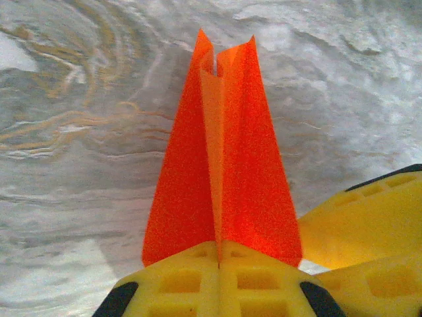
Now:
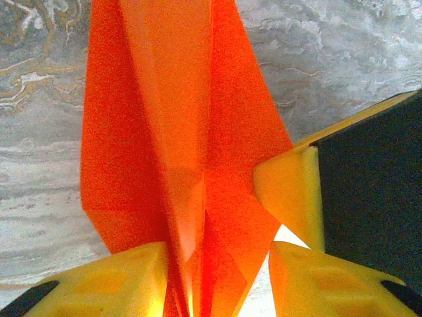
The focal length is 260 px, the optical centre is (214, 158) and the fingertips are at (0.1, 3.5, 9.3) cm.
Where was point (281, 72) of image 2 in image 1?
[294, 126]
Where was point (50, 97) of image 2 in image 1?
[85, 147]
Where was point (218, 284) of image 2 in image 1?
out of view
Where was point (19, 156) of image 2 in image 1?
[50, 204]
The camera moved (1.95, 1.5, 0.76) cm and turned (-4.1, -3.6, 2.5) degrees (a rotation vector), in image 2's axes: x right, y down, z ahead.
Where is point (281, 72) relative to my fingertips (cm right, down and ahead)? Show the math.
In image 1: (294, 126)
Lens distortion: small
With the camera's turn undone = (294, 126) rotated by (4.1, 3.6, -2.5) degrees = (311, 102)
Disparity in x = 311 − 281 = 30 px
Pixels from centre = 311 − 214 = 97 px
Depth = (focal length × move right − pixels from centre × move ahead) / disparity = (260 × 1.95 − 97 × 0.76) / 30 = (507 − 73.72) / 30 = 433.28 / 30 = 14.4 cm
Right of the camera = (x − centre x) × depth / focal length = (281 − 214) × 14.4 / 260 = 3.7 cm
Down from the camera = (y − centre y) × depth / focal length = (72 − 158) × 14.4 / 260 = -4.8 cm
Offset = (right, down, depth) − fingertips = (3.7, -4.8, 14.4) − (0.1, 3.5, 9.3) = (3.6, -8.3, 5.1) cm
Is that point where the fingertips would close? no
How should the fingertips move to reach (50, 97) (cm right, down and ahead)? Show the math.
In image 1: (85, 147)
Lens distortion: small
With the camera's turn undone = (85, 147) rotated by (4.1, 3.6, -2.5) degrees = (103, 134)
Disparity in x = 103 − 50 = 53 px
Pixels from centre = 103 − 214 = -111 px
Depth = (focal length × move right − pixels from centre × move ahead) / disparity = (260 × 1.95 − (-111) × 0.76) / 53 = (507 − (-84.36)) / 53 = 591.36 / 53 = 11.2 cm
Right of the camera ≈ -7.2 cm
Down from the camera ≈ -2.7 cm
Offset = (right, down, depth) − fingertips = (-7.2, -2.7, 11.2) − (0.1, 3.5, 9.3) = (-7.3, -6.2, 1.9) cm
Is that point where the fingertips would close? no
